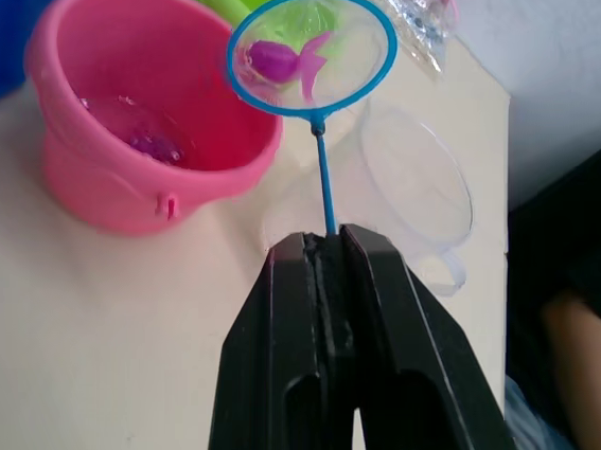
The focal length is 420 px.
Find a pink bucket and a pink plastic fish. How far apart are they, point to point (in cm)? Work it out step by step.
Pink bucket: pixel (120, 41), depth ~ 20.3 cm
Pink plastic fish: pixel (275, 60), depth ~ 18.4 cm
Offset in the image plane ~ 7.9 cm
Depth offset = 20.3 - 18.4 = 1.9 cm
Distance = sqrt(offset in the image plane**2 + depth offset**2) = sqrt(7.9**2 + 1.9**2) = 8.1 cm
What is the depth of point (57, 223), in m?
0.195
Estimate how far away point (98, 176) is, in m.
0.168
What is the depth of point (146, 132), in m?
0.237
